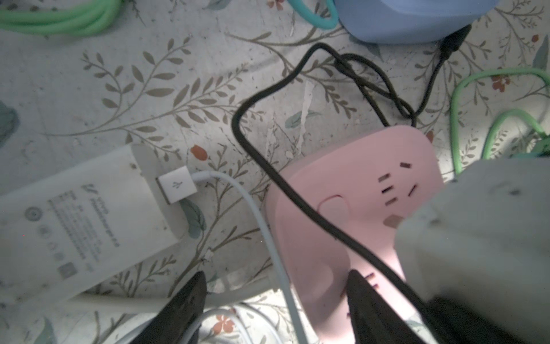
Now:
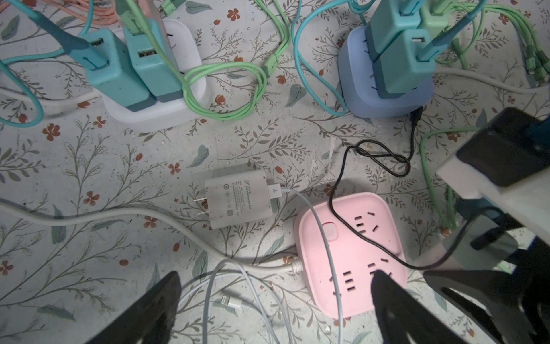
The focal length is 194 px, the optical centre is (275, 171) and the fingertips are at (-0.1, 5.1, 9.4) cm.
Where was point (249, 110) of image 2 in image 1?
[110, 8]
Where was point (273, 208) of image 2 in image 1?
[181, 229]
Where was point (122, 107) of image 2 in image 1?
out of view
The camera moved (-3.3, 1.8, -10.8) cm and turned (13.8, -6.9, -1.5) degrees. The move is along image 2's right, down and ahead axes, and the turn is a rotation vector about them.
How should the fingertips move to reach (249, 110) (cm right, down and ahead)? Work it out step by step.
In image 1: (110, 8)
Lens distortion: small
With the camera's turn undone = (110, 8) rotated by (-13.8, 6.9, 1.5) degrees = (169, 81)
Parallax in x = 169 - 249 = -80 px
Pixels from centre = 169 - 275 = -106 px
Depth = (focal length · move right - pixels from centre · move ahead) / parallax = (194 · (-3.3) - (-106) · (-10.8)) / (-80) = (-640.2 - 1144.8) / (-80) = -1785 / (-80) = 22.3 cm
Right of the camera ≈ -3.0 cm
Down from the camera ≈ -6.6 cm
Offset = (right, down, depth) - fingertips = (-3.0, -6.6, 22.3) - (-0.1, 5.1, 9.4) = (-2.9, -11.7, 12.9) cm
Would closing now pinch that exact spot? no
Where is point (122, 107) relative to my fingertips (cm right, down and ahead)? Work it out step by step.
In image 1: out of view, so can't triangulate
Estimated depth ≈ 17.9 cm
Right of the camera ≈ -14.2 cm
Down from the camera ≈ -5.6 cm
Offset = (right, down, depth) - fingertips = (-14.2, -5.6, 17.9) - (-0.1, 5.1, 9.4) = (-14.1, -10.7, 8.5) cm
Would closing now pinch that exact spot? no
